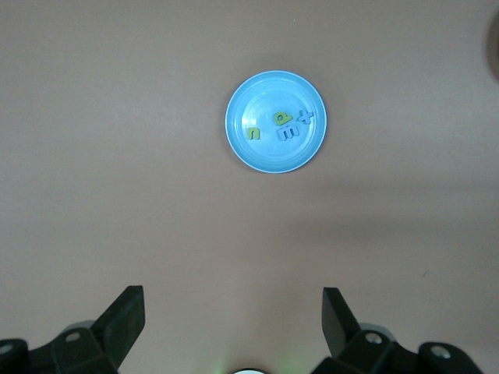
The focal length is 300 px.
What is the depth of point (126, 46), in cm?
60.1
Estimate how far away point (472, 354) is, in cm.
68.2
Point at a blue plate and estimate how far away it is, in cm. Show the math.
Pixel: (276, 111)
Opposite edges: (225, 121), (326, 121)
Apparent size = 326 - 225 = 101 px
Actual size ~ 19.8 cm
Distance = focal length * actual size / apparent size = 300 * 19.8 / 101 = 58.8 cm
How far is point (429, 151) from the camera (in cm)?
61.6
